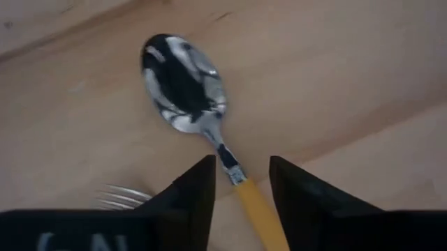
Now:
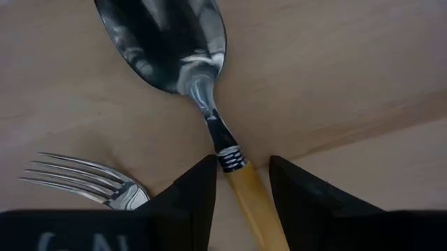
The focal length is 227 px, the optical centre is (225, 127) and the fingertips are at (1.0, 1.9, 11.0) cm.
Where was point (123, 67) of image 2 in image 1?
[156, 121]
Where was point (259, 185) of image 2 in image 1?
[260, 195]
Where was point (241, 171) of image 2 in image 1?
[245, 183]
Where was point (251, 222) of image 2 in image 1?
[254, 226]
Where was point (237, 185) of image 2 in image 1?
[242, 196]
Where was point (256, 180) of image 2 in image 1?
[257, 191]
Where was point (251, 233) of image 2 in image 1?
[258, 236]
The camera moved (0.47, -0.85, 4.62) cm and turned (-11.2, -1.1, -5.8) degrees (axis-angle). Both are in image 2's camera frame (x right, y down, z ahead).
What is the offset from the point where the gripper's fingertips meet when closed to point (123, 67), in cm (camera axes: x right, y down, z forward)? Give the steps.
Same point in image 1: (156, 121)
Lens distortion: small
Without the rotation = (156, 121) rotated by (11.2, 1.1, 5.8) degrees = (162, 69)
Disparity in x = 162 - 123 = 39 px
Pixels from centre = 162 - 225 = -63 px
Depth = (focal length · move right - pixels from centre · move ahead) / disparity = (227 · 0.47 - (-63) · 4.62) / 39 = (106.69 - (-291.06)) / 39 = 397.75 / 39 = 10.2 cm
Right of the camera = (x - centre x) · depth / focal length = (123 - 225) · 10.2 / 227 = -4.6 cm
Down from the camera = (y - centre y) · depth / focal length = (67 - 127) · 10.2 / 227 = -2.7 cm
From the fingertips = (right, down, depth) - fingertips = (-4.6, -2.7, 10.2) - (1.0, 1.9, 11.0) = (-5.6, -4.6, -0.8) cm
Between the fingers? no
